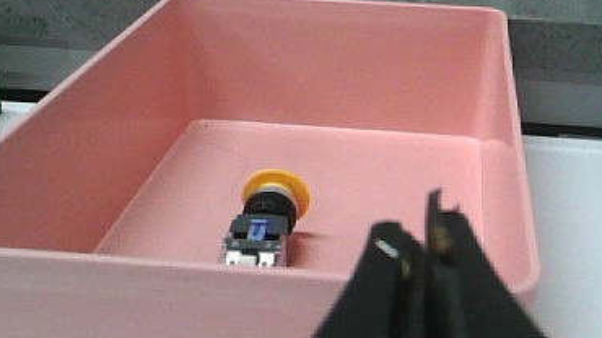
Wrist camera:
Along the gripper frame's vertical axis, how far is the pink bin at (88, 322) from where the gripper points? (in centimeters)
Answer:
down by 12.3
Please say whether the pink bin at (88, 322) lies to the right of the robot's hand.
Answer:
no
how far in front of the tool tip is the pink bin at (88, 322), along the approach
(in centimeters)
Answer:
14.4
